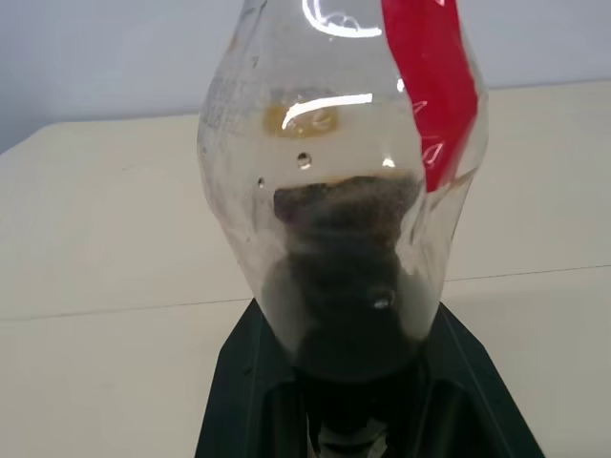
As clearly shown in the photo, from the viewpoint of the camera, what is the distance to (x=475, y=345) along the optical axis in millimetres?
73

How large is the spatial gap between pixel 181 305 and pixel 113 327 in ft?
0.119

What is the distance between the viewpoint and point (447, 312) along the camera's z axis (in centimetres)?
8.3

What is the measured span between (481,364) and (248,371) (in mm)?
42

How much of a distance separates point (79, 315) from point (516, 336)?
0.227 metres

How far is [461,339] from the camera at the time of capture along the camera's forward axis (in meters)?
0.074

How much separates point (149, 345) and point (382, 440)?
0.151 m

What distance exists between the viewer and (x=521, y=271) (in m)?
0.214

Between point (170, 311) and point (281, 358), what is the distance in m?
0.157

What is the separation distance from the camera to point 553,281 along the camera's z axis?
0.206 metres

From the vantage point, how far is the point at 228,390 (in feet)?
0.202

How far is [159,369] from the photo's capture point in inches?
6.88

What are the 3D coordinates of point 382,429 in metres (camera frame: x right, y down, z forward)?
(0.014, 0.036, 0.069)

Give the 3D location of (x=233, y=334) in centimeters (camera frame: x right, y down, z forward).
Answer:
(-1.4, 2.0, 7.4)

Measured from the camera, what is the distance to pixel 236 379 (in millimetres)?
63

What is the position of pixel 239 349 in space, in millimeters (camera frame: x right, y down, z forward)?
(-12, 22, 70)

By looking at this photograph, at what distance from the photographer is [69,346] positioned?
192mm
